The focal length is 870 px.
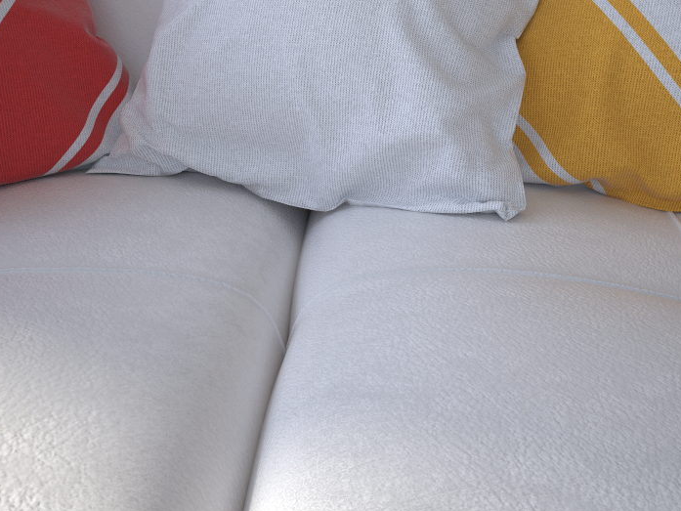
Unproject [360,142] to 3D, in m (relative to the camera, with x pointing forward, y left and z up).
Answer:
(0.93, -0.02, 0.12)

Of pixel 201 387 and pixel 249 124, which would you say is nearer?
pixel 201 387

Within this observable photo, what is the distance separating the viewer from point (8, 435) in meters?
0.54

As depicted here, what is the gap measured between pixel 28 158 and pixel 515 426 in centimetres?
69

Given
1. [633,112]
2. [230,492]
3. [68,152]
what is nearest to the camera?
[230,492]

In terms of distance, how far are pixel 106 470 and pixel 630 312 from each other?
429mm

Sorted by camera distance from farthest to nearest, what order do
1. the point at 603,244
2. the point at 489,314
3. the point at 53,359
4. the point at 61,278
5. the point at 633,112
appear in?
1. the point at 633,112
2. the point at 603,244
3. the point at 61,278
4. the point at 489,314
5. the point at 53,359

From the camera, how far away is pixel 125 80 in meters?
1.09

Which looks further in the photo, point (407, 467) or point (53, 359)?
point (53, 359)

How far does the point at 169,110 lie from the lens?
101cm

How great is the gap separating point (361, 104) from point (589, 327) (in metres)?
0.38

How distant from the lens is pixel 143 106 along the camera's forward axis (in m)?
1.02

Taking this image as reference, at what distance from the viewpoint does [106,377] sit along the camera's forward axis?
2.02 ft

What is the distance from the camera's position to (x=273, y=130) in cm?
98

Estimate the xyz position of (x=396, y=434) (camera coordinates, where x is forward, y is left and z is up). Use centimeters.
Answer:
(54, -4, -11)

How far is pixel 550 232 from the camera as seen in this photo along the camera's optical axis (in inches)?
34.4

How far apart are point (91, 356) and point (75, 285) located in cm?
14

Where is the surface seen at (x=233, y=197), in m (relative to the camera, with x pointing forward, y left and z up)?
(1.01, 0.12, 0.07)

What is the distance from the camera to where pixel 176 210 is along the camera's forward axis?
3.10 feet

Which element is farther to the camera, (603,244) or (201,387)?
(603,244)

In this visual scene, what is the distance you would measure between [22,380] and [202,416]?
12cm

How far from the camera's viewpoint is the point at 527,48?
0.98 meters

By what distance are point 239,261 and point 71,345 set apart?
24 centimetres
